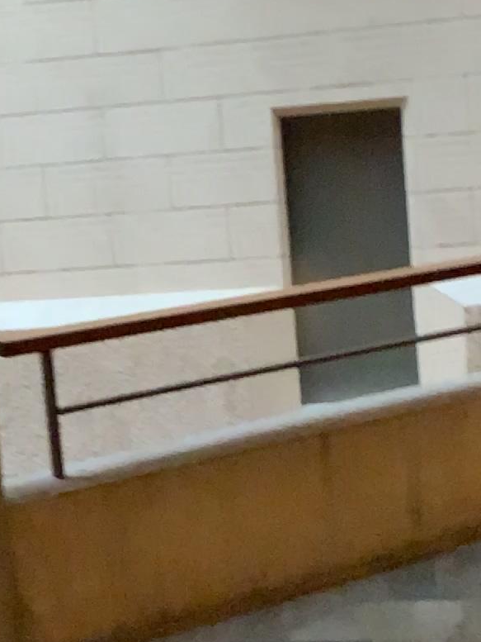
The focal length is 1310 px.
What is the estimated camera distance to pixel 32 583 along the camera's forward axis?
12.5 feet

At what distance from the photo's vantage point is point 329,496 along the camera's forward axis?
14.4 ft

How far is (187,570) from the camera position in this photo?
411 centimetres

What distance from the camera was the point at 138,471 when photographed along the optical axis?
3969mm

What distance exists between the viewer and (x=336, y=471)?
4.41 m
